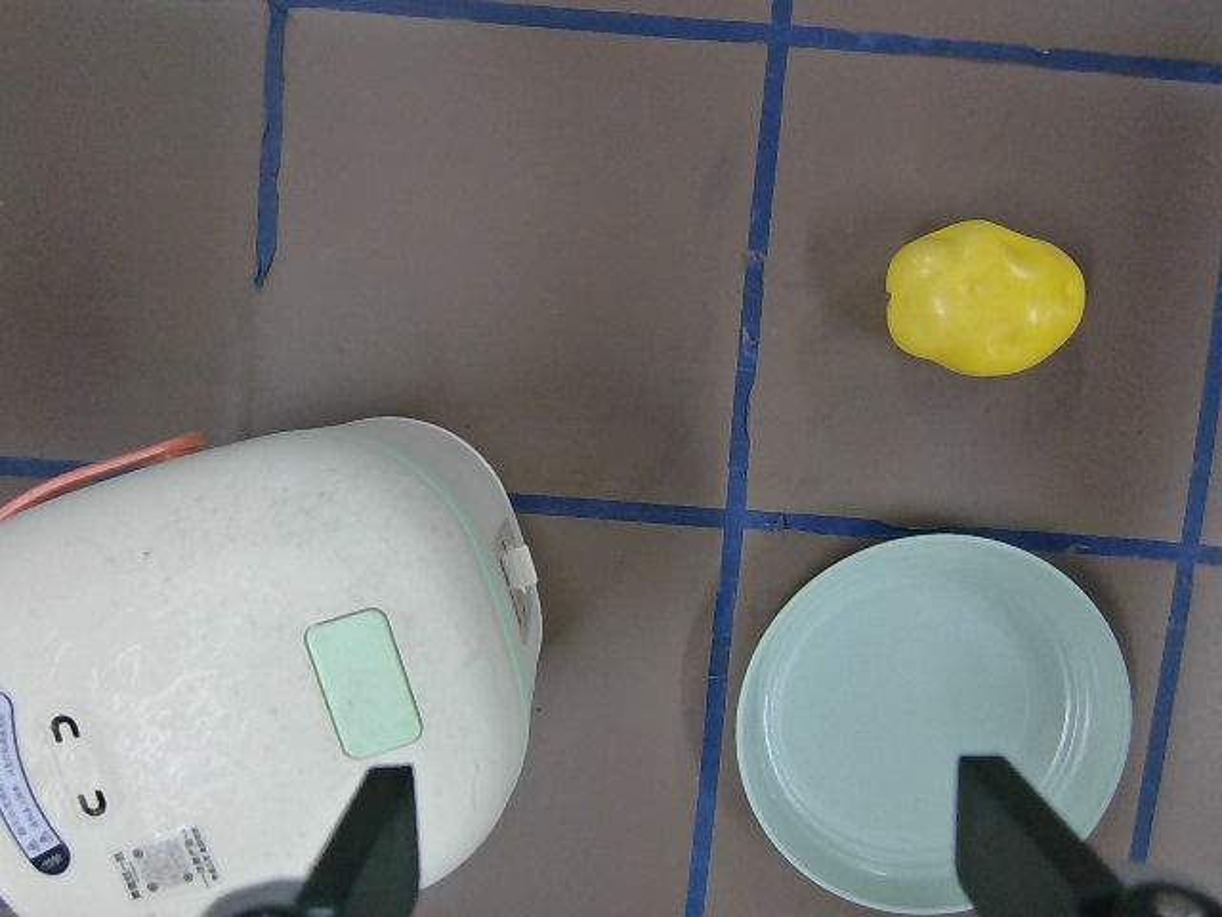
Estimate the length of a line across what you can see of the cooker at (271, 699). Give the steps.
Real size ≈ 14.1 cm
Endpoints: (271, 436), (271, 879)
Size in pixels = 879 - 436 = 443 px
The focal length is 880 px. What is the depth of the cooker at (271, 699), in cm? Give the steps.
Distance = focal length * real size / size in pixels = 880 * 14.1 / 443 = 28.0 cm
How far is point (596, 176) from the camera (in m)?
0.436
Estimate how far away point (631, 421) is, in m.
0.448
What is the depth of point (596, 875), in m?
0.475
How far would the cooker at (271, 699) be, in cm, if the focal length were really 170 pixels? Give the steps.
Distance = focal length * real size / size in pixels = 170 * 14.1 / 443 = 5.4 cm
